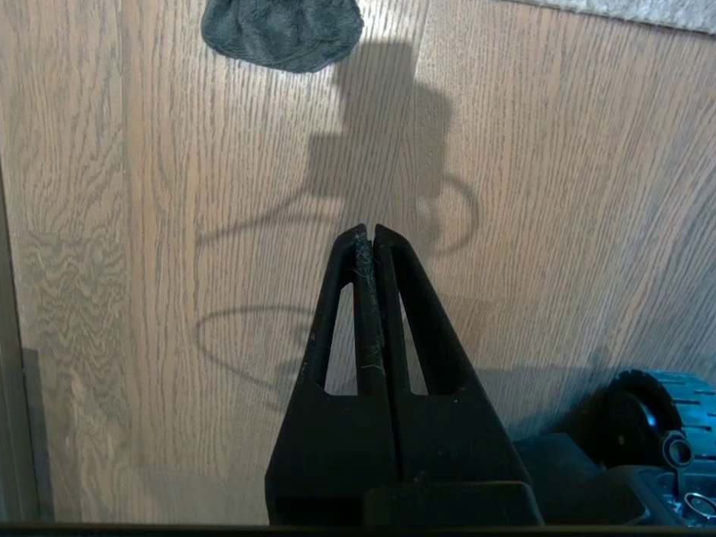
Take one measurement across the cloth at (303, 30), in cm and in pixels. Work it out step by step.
Actual span ~ 13.2 cm
Edge pixels: (200, 30), (362, 30)
Span in pixels = 362 - 200 = 162 px
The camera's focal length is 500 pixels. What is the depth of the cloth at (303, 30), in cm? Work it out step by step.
Depth = focal length * actual span / span in pixels = 500 * 13.2 / 162 = 40.7 cm
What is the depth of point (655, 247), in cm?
49.3
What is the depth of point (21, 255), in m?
0.52
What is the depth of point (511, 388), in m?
0.56
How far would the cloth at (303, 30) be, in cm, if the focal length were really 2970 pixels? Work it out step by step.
Depth = focal length * actual span / span in pixels = 2970 * 13.2 / 162 = 242.0 cm
